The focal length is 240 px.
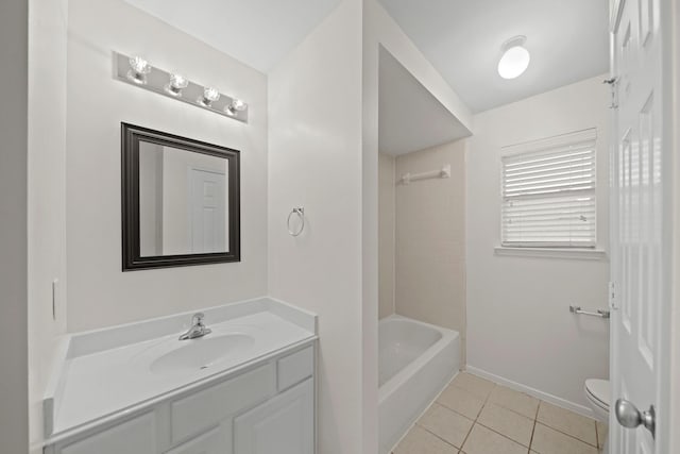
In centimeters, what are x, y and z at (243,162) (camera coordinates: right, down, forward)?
(-68, -46, 170)

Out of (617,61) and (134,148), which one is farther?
(134,148)

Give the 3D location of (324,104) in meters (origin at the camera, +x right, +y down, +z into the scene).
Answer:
(-0.09, -0.69, 1.35)

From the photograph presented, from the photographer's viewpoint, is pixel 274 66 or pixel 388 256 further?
pixel 388 256

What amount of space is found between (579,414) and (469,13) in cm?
282

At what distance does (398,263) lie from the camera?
9.77 ft

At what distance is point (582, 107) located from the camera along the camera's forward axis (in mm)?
1792

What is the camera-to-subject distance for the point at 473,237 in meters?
2.33

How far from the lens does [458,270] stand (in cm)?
243

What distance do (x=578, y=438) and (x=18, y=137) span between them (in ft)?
9.78

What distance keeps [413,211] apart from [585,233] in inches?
56.2

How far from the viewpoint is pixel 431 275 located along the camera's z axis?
2.63 meters

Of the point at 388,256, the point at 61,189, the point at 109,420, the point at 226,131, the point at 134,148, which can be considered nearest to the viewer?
the point at 109,420

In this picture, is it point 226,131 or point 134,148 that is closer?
point 134,148

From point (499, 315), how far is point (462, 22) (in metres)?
2.25

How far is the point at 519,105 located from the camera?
6.77ft

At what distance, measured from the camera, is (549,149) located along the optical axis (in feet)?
6.37

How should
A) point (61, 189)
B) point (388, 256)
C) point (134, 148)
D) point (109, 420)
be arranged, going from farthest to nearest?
1. point (388, 256)
2. point (134, 148)
3. point (61, 189)
4. point (109, 420)

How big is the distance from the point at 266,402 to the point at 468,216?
2.24 metres

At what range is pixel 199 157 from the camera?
1.50 metres

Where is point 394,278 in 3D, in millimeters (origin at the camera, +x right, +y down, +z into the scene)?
(690, 643, 3016)

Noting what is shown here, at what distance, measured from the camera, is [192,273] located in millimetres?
1471

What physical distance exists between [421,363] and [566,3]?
235cm
